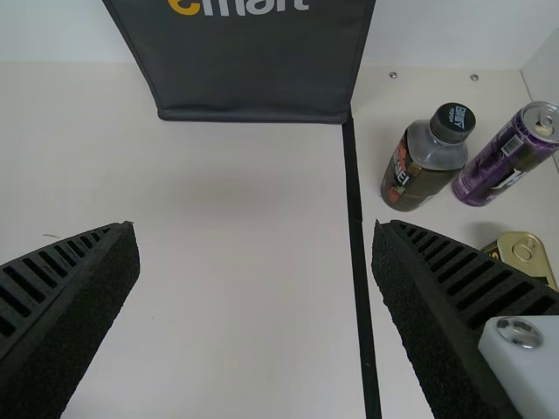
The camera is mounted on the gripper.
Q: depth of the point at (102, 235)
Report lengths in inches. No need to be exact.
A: I'd say 4 in.
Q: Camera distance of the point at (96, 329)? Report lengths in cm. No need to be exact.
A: Its depth is about 9 cm.
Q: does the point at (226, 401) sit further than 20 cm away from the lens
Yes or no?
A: yes
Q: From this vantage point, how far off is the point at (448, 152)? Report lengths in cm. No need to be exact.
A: Approximately 36 cm.
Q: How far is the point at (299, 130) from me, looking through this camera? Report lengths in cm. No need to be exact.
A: I'd say 54 cm.
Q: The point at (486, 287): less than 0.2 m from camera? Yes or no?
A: yes
